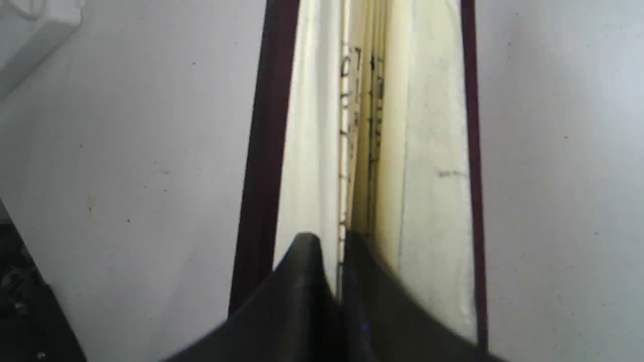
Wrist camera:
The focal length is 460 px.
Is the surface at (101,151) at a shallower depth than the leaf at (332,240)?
No.
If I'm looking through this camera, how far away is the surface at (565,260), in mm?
199 mm.
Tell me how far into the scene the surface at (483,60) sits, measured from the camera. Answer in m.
0.22 m.
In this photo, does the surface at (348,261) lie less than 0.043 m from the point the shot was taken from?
No.
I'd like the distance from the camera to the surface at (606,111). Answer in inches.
8 in.
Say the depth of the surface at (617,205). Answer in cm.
19 cm.
